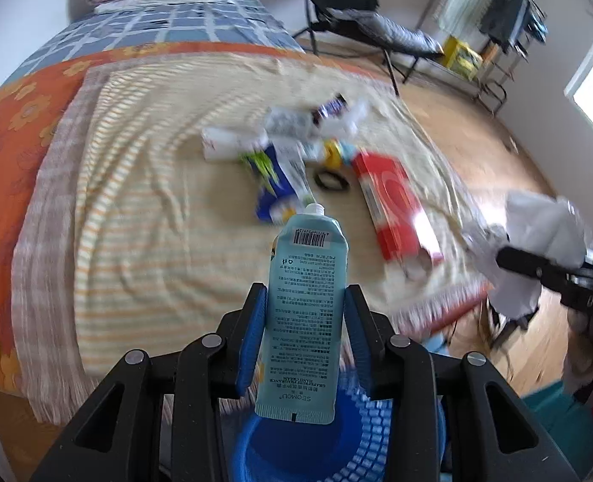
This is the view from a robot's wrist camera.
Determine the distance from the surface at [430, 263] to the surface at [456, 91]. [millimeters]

2735 mm

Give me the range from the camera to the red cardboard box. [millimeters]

270 mm

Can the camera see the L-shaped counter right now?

no

